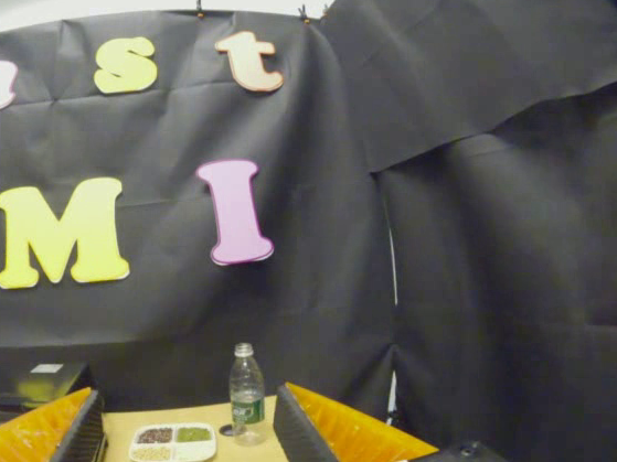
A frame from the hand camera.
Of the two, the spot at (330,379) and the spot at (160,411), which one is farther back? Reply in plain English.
That would be the spot at (330,379).

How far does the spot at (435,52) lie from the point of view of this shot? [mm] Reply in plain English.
Depth: 741 mm.

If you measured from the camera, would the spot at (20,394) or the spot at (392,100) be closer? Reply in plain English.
That's the spot at (20,394).

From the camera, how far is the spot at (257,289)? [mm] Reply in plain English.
It's 895 mm away.

